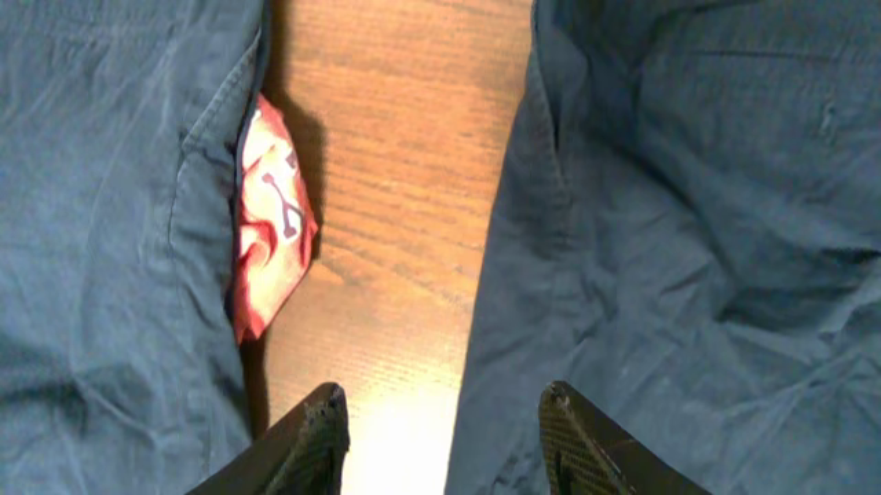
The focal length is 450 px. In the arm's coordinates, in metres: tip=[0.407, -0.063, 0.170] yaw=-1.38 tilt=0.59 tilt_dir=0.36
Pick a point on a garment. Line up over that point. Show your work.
Garment: pixel (277, 224)
Where the gripper would land: (474, 341)
Offset right in the image ~ -0.115 m
Offset up in the image ~ 0.067 m
Image right, in the arm's axes = (cos(yaw), sin(yaw)) = (cos(-1.38), sin(-1.38)) = (0.190, -0.982)
Image up, in the arm's axes = (-sin(yaw), cos(yaw)) = (0.982, 0.190)
Move = offset right * image right + offset up * image up = -0.115 * (0.190, -0.982) + 0.067 * (0.982, 0.190) = (0.044, 0.126) m
Target = tip + move = (0.407, -0.063) + (0.044, 0.126) = (0.451, 0.063) m
Distance to move = sqrt(0.044**2 + 0.126**2) = 0.133 m
Lined up to begin with (within 0.02 m)? 0.133 >= 0.02, so no
